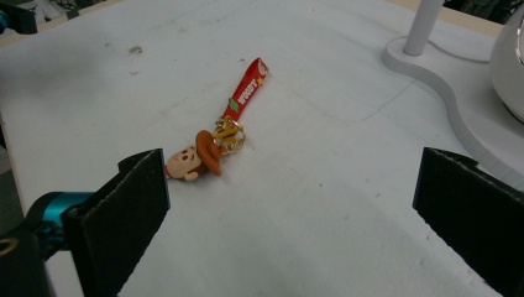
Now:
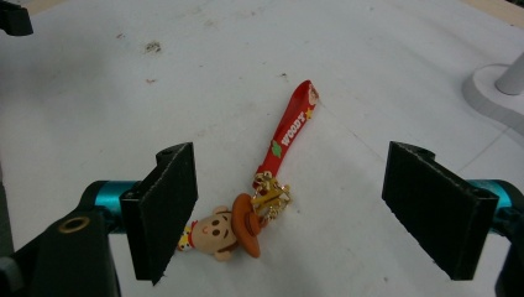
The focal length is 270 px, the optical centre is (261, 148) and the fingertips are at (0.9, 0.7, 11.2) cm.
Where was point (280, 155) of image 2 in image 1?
[237, 110]
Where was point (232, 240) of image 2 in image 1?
[198, 162]
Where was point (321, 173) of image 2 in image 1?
[271, 122]
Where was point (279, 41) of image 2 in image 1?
[239, 37]
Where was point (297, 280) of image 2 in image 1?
[251, 192]
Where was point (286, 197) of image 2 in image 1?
[241, 136]
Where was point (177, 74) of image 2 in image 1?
[155, 67]
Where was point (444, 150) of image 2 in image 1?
[366, 98]
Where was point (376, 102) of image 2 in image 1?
[315, 71]
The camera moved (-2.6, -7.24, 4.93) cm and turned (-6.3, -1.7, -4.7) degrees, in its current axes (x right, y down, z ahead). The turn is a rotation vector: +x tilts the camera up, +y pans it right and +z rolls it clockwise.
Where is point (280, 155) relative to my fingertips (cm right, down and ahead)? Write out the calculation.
In image 1: (237, 110)
Lens distortion: small
Without the rotation = (237, 110) rotated by (6.3, 1.7, 4.7) degrees = (249, 78)
Disparity in y = 78 - 155 = -77 px
Pixels from centre = 78 - 148 = -70 px
Depth = (focal length × move down - pixels from centre × move ahead) / disparity = (270 × (-7.24) - (-70) × 4.93) / (-77) = (-1954.8 - (-345.1)) / (-77) = -1609.7 / (-77) = 20.9 cm
Right of the camera = (x - centre x) × depth / focal length = (280 - 261) × 20.9 / 270 = 1.5 cm
Down from the camera = (y - centre y) × depth / focal length = (155 - 148) × 20.9 / 270 = 0.5 cm
From the fingertips = (right, down, depth) - fingertips = (1.5, 0.5, 20.9) - (0.9, 0.7, 11.2) = (0.6, -0.2, 9.7) cm
Would closing now pinch that exact spot? no
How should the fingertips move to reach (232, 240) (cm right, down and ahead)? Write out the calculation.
In image 1: (198, 162)
Lens distortion: small
Without the rotation = (198, 162) rotated by (6.3, 1.7, 4.7) degrees = (207, 127)
Disparity in y = 127 - 240 = -113 px
Pixels from centre = 127 - 148 = -21 px
Depth = (focal length × move down - pixels from centre × move ahead) / disparity = (270 × (-7.24) - (-21) × 4.93) / (-113) = (-1954.8 - (-103.53)) / (-113) = -1851.27 / (-113) = 16.4 cm
Right of the camera = (x - centre x) × depth / focal length = (232 - 261) × 16.4 / 270 = -1.8 cm
Down from the camera = (y - centre y) × depth / focal length = (240 - 148) × 16.4 / 270 = 5.6 cm
From the fingertips = (right, down, depth) - fingertips = (-1.8, 5.6, 16.4) - (0.9, 0.7, 11.2) = (-2.7, 4.9, 5.2) cm
Would closing now pinch that exact spot? no
